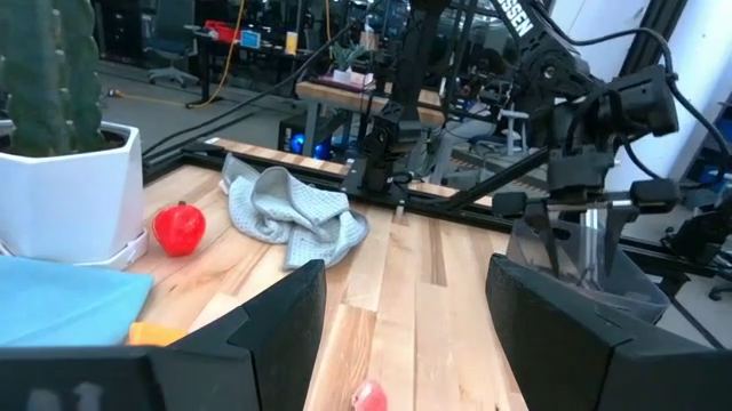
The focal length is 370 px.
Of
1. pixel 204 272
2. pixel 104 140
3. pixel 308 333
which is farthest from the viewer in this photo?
pixel 204 272

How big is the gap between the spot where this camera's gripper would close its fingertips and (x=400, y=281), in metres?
0.38

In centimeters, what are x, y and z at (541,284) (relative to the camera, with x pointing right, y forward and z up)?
(3.9, 8.4, -1.7)

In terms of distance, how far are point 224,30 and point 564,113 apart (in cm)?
412.4

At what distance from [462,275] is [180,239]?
14.53 inches

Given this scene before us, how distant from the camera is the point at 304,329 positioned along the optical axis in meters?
0.08

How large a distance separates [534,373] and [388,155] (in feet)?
1.93

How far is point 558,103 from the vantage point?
0.46 m

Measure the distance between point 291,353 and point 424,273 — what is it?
1.475 ft

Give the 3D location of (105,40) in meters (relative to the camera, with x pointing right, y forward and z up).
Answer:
(-3.414, 4.740, 2.185)

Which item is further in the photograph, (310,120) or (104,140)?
(310,120)

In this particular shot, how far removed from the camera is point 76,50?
1.073 feet

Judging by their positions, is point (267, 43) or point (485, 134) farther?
point (267, 43)

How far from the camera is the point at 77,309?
329 mm

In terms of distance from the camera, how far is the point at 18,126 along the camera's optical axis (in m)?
0.33

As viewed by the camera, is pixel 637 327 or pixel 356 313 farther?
pixel 356 313

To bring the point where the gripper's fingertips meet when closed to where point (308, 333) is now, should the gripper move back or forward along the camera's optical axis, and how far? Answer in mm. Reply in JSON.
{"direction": "back", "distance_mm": 24}

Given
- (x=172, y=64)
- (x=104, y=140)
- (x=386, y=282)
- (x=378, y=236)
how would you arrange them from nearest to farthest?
(x=104, y=140) < (x=386, y=282) < (x=378, y=236) < (x=172, y=64)

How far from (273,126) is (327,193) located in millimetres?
3504

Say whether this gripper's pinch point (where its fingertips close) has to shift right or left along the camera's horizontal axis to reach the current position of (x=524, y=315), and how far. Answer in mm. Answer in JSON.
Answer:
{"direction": "right", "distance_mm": 25}

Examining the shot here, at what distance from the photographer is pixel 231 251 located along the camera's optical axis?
1.549ft

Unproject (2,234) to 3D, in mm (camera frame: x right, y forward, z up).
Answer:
(-340, 340, -24)

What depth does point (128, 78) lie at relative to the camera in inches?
181.33

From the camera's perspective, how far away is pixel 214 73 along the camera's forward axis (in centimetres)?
444.8

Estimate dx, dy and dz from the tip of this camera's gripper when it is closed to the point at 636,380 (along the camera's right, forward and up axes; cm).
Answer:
(2.9, -5.6, -0.6)

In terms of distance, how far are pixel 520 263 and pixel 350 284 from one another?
9.23 inches

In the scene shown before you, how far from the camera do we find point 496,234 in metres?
0.67
